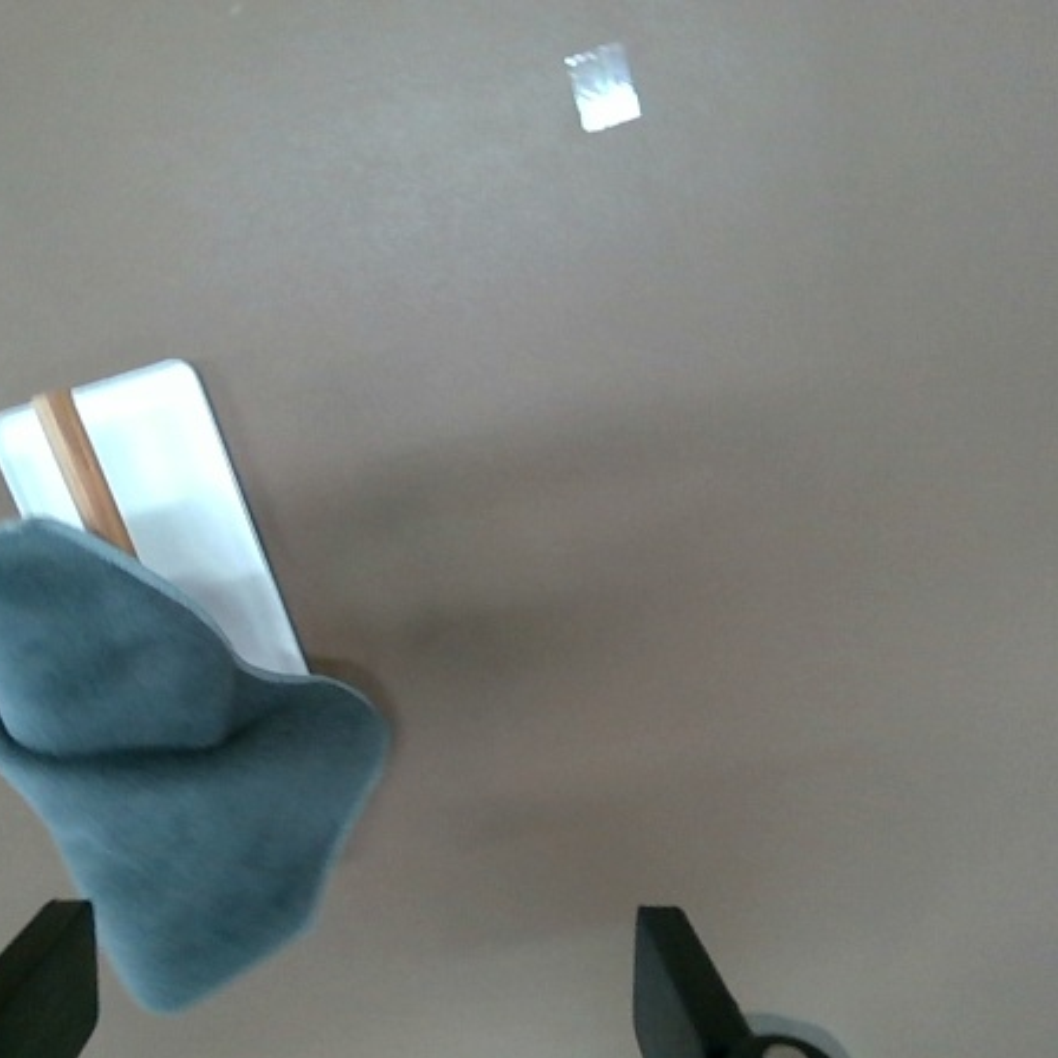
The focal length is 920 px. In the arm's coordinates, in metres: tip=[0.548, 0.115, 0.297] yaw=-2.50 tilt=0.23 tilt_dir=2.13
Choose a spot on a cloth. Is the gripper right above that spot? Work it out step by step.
Cloth: pixel (197, 780)
Going straight down, the gripper lands at: (417, 508)
Offset right in the picture ≈ -0.083 m
Offset up in the picture ≈ -0.075 m
Picture right, in the arm's axes = (cos(yaw), sin(yaw)) = (cos(-2.50), sin(-2.50)) = (-0.801, -0.598)
Picture up, in the arm's axes = (-sin(yaw), cos(yaw)) = (0.598, -0.801)
Move = offset right · picture right + offset up · picture up = -0.083 · (-0.801, -0.598) + (-0.075) · (0.598, -0.801) = (0.022, 0.110) m
New position = tip + move = (0.548, 0.115) + (0.022, 0.110) = (0.570, 0.225) m
Distance to move = √(0.022² + 0.110²) = 0.112 m
Lined up (within 0.02 m)? 0.112 ≥ 0.02, so no
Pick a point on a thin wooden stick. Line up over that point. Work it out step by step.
Thin wooden stick: pixel (55, 407)
Going straight down, the gripper lands at: (417, 508)
Offset right in the picture ≈ -0.128 m
Offset up in the picture ≈ 0.067 m
Picture right, in the arm's axes = (cos(yaw), sin(yaw)) = (cos(-2.50), sin(-2.50)) = (-0.801, -0.598)
Picture up, in the arm's axes = (-sin(yaw), cos(yaw)) = (0.598, -0.801)
Move = offset right · picture right + offset up · picture up = -0.128 · (-0.801, -0.598) + 0.067 · (0.598, -0.801) = (0.143, 0.023) m
New position = tip + move = (0.548, 0.115) + (0.143, 0.023) = (0.691, 0.138) m
Distance to move = √(0.143² + 0.023²) = 0.145 m
Lined up before moving (within 0.02 m)? 0.145 ≥ 0.02, so no
